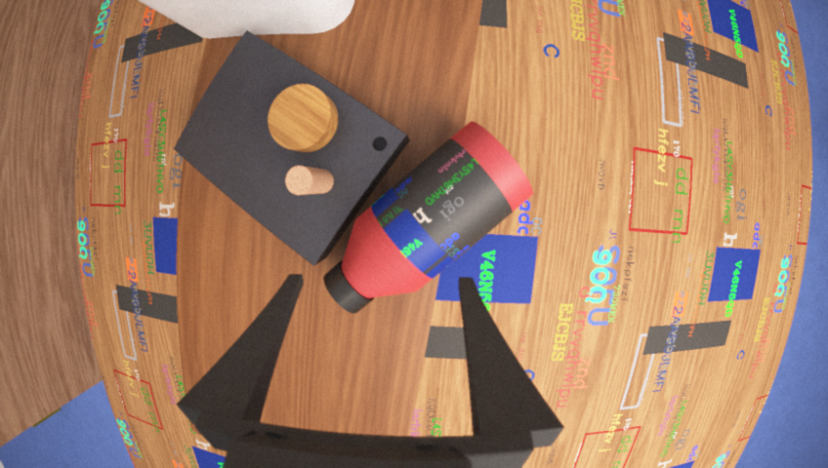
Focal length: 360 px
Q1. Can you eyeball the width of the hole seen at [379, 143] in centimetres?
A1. about 0.8 cm

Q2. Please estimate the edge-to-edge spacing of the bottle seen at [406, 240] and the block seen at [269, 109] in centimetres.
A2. about 0.5 cm

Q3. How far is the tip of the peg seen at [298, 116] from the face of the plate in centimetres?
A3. about 1.6 cm

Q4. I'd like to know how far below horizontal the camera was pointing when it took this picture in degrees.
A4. about 82°

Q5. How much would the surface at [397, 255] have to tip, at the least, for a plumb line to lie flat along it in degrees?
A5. about 85°

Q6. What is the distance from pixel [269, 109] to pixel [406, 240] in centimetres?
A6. about 10.6 cm

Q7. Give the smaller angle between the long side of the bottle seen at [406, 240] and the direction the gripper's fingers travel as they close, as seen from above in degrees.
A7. about 41°

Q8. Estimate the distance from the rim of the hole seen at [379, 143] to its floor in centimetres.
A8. about 1.1 cm

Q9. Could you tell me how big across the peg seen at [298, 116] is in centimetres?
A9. about 3.7 cm

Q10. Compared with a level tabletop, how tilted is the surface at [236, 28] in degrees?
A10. about 90°

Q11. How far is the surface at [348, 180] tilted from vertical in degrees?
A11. about 90°

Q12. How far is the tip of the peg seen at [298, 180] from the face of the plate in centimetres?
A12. about 3.7 cm

